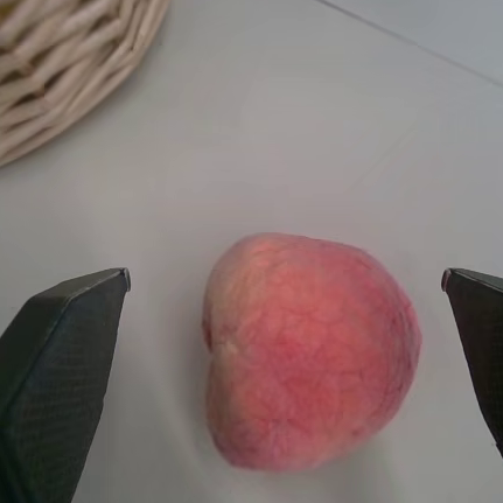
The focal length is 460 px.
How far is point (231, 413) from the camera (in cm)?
9.6
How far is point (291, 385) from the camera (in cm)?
9.4
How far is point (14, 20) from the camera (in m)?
0.119
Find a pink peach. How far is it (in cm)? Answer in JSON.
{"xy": [304, 351], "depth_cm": 9.5}
